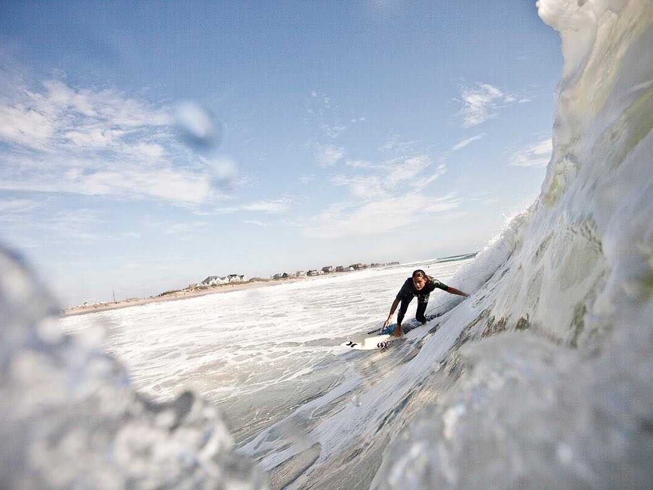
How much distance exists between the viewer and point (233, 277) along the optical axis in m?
62.1

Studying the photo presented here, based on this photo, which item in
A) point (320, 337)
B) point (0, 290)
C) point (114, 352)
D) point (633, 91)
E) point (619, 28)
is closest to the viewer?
point (0, 290)

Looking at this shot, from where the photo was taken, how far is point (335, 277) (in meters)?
46.3

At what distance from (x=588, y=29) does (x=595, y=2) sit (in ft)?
0.46

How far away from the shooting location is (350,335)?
22.2 feet

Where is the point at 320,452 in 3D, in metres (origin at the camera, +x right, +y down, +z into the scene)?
(-0.03, 1.31, 2.18)

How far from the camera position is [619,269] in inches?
36.3

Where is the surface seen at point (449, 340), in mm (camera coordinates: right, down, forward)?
(1103, 858, 3072)

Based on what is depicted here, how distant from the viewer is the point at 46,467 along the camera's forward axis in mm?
613

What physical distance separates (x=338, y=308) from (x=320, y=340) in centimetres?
428

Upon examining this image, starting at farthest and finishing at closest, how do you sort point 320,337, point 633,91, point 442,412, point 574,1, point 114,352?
point 114,352 > point 320,337 > point 574,1 > point 633,91 > point 442,412

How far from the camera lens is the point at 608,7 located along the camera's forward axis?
73.0 inches

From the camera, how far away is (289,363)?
5500 millimetres

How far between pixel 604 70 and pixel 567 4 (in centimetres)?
70

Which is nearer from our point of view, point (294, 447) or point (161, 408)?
point (161, 408)

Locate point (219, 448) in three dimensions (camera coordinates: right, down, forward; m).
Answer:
(-0.26, 0.50, 0.85)

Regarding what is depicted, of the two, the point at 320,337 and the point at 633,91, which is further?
the point at 320,337

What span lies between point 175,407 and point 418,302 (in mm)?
5854

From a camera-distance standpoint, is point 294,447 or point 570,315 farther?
point 294,447

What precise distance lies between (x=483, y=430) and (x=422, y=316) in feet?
18.7

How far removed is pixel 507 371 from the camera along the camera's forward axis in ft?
3.31

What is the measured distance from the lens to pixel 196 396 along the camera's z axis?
2.96 feet

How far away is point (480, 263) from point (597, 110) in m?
5.87
